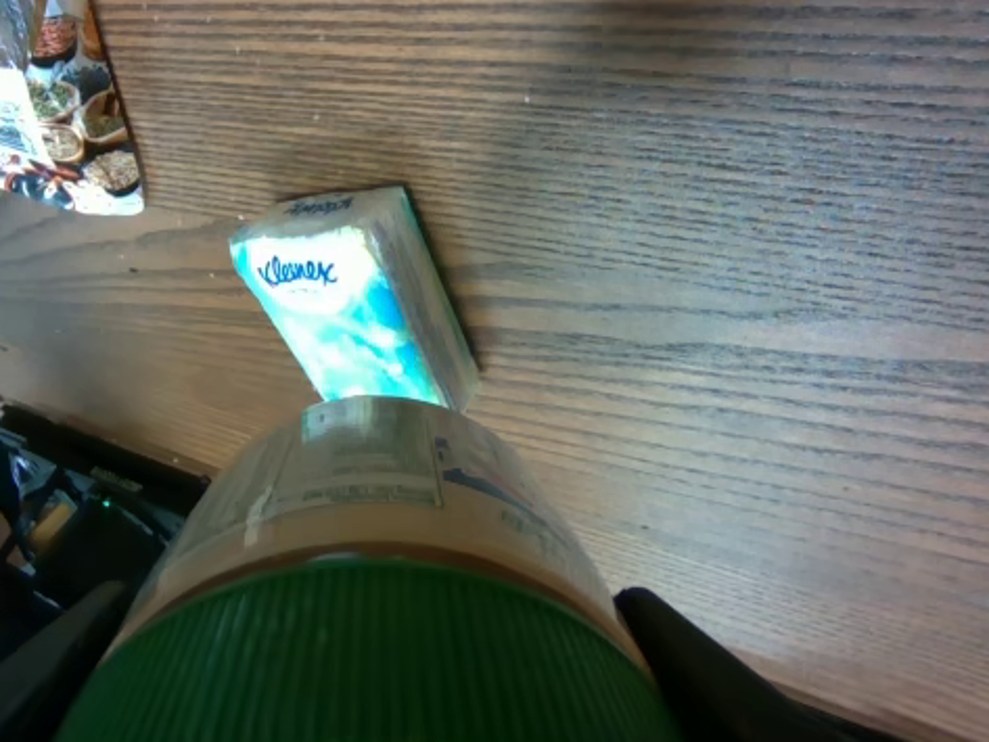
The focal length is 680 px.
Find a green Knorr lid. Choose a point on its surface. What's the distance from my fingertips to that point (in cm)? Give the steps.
Where the fingertips would meet: at (394, 621), depth ≈ 9.5 cm
Green Knorr lid: at (343, 655), depth ≈ 5.9 cm
Forward = object depth - fingertip depth = 5.9 - 9.5 = -3.6 cm
Right of the fingertips ≈ -0.4 cm
Down from the fingertips ≈ -1.0 cm
Straight-line distance = √(forward² + right² + down²) = √((-3.6)² + (-0.4)² + (-1.0)²) = 3.8 cm
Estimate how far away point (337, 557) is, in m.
0.069
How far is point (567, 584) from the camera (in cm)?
7.6
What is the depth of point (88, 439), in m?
0.468
